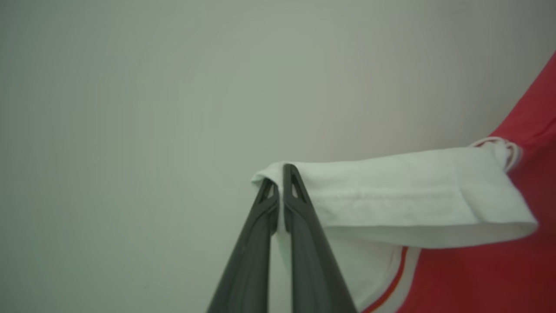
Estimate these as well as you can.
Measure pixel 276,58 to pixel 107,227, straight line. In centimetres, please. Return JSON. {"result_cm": 33.5}
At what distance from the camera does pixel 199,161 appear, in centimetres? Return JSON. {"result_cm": 29.2}
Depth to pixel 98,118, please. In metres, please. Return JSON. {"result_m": 0.276}
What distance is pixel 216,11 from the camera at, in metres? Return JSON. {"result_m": 0.295}
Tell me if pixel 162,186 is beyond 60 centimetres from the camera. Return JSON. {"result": false}
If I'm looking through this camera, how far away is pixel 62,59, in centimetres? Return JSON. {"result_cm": 25.8}
